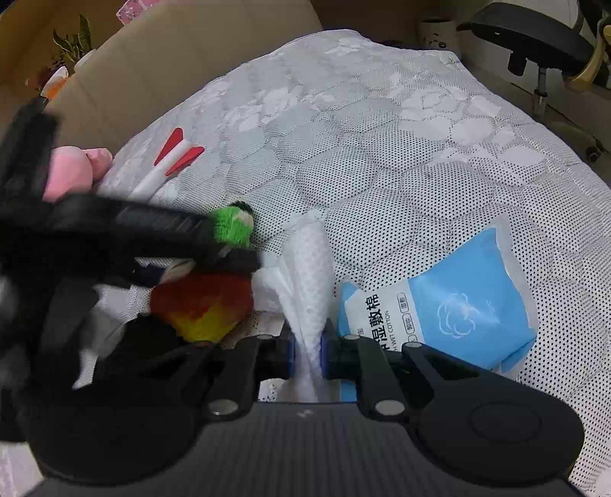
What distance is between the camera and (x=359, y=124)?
0.935ft

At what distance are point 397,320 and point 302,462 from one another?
8.6 cm

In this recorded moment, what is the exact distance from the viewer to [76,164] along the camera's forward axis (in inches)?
19.82

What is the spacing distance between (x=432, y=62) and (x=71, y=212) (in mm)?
448

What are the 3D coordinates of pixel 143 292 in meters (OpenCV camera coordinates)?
(-0.182, 0.040, 0.284)

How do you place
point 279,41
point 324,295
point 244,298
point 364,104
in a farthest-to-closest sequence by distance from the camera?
point 279,41
point 364,104
point 244,298
point 324,295

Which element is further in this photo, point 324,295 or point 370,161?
point 370,161

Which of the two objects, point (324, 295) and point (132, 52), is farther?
point (132, 52)

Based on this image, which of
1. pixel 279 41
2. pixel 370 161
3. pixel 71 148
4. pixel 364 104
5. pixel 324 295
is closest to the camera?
pixel 324 295

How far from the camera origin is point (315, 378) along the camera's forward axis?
106 millimetres

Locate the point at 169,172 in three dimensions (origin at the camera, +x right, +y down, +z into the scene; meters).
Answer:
(-0.205, -0.128, 0.384)

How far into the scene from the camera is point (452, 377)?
69 mm

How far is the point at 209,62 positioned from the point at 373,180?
0.738 m

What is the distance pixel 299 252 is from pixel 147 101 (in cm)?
87.9

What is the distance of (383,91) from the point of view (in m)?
0.304

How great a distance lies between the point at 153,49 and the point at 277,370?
2.993 feet

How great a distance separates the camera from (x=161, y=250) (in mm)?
118

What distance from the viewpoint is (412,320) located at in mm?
113

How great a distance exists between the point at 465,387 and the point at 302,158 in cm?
27.4

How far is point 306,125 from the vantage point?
324 millimetres

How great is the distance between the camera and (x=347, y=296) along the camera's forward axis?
0.128 meters

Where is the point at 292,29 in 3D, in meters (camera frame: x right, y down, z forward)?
(-0.037, -0.668, 0.639)

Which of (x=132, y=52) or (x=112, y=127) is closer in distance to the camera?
(x=132, y=52)
